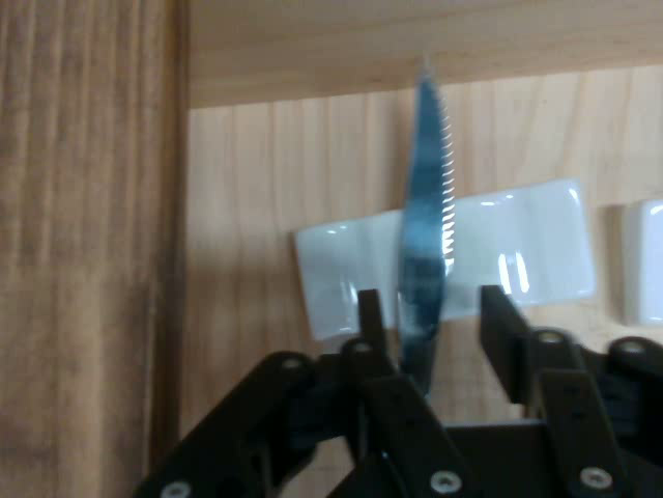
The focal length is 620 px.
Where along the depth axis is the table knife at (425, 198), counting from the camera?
0.235m
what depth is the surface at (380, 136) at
0.264m
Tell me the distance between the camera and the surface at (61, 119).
0.165m
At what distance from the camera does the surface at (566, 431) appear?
0.104m
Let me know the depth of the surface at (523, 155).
0.254m
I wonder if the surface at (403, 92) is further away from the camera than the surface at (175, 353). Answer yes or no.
yes
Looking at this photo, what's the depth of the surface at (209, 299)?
0.266m
